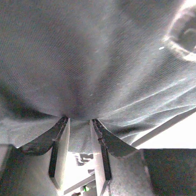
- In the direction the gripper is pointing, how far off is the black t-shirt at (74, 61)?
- 0.3 inches
